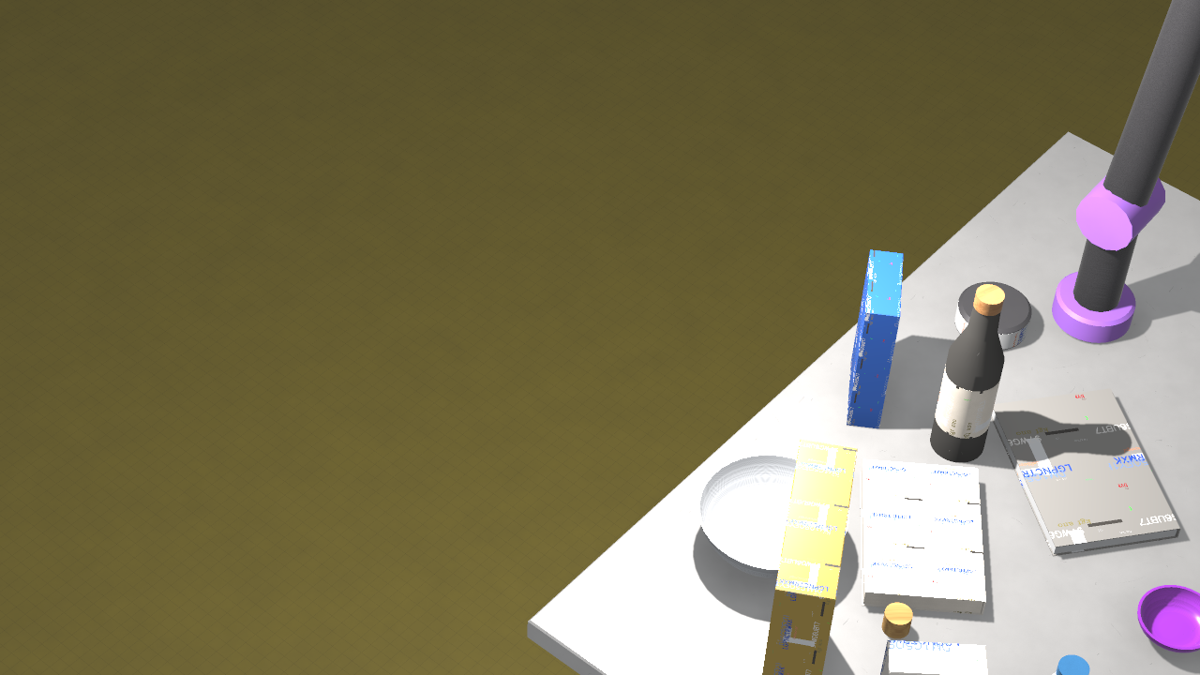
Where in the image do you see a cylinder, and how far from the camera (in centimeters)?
[897,621], 243.3 centimeters

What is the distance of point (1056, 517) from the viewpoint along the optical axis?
8.367 feet

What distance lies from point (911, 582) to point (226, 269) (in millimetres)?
1752

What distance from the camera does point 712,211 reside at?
4055mm

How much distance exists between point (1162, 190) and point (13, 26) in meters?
2.40

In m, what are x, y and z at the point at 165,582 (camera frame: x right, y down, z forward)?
(-0.629, 0.355, 3.450)

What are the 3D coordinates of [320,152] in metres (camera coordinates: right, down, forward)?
(-0.483, -0.320, 4.117)

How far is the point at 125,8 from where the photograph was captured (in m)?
4.37

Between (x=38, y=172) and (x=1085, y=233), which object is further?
(x=38, y=172)

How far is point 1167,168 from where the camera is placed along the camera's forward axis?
418.4 cm

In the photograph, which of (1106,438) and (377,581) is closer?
(1106,438)

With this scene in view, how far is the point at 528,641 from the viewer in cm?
340.4

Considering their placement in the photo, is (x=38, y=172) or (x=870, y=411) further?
(x=38, y=172)

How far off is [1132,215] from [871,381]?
34.2 cm

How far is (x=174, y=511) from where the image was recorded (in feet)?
11.63

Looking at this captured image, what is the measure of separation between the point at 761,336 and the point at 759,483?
4.307 ft

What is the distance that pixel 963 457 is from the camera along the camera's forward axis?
8.577 ft

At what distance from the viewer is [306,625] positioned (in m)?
3.41
